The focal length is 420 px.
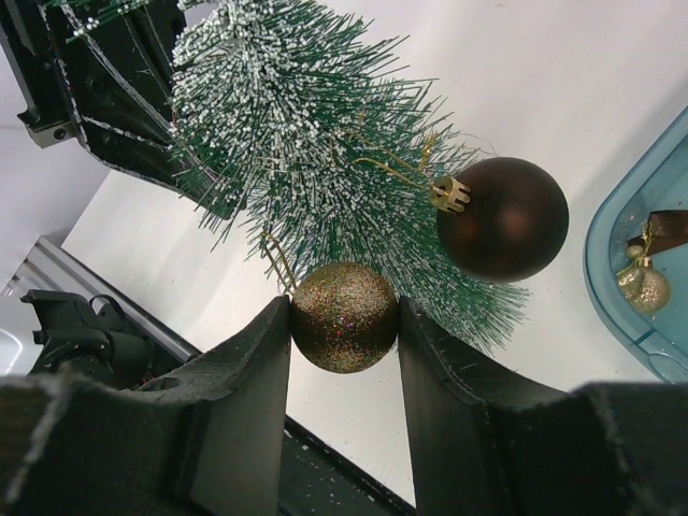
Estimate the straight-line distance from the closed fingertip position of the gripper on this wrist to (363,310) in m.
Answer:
0.02

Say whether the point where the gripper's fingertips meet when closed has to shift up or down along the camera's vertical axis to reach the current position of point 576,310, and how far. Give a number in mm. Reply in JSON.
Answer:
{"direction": "down", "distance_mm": 26}

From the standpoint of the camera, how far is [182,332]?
499 mm

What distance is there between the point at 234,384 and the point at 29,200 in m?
0.71

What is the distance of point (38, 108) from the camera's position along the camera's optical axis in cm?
19.0

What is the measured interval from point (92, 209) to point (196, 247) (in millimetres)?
225

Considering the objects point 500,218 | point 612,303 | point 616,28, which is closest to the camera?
point 500,218

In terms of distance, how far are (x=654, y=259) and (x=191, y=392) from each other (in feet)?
1.33

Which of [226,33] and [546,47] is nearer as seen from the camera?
[226,33]

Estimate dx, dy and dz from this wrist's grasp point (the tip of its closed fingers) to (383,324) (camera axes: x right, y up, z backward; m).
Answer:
(0.012, -0.003, 0.016)

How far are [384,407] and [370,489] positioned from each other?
0.07 metres

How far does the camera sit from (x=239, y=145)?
13.2 cm

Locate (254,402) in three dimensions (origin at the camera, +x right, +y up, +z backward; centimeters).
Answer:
(-1.4, -2.1, -6.3)

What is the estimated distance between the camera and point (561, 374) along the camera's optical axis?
0.35 m

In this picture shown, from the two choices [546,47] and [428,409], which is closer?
[428,409]

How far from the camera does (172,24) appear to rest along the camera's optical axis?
0.18m

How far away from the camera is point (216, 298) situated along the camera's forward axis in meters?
0.50

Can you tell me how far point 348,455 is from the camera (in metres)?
0.39

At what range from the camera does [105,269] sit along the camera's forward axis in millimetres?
579

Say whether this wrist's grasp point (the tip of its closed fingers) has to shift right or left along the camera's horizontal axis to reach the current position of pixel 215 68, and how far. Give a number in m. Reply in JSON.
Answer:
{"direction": "left", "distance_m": 0.037}

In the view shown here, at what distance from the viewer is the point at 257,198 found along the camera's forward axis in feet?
0.49

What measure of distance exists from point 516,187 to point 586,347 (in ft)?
0.88

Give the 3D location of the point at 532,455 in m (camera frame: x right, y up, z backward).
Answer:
(0.016, -0.017, -0.036)

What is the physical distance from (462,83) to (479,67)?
0.03 m

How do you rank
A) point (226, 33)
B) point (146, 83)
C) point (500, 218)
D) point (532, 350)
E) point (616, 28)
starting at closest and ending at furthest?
point (226, 33)
point (500, 218)
point (146, 83)
point (532, 350)
point (616, 28)

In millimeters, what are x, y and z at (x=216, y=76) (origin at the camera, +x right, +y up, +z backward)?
(-38, 53, -120)
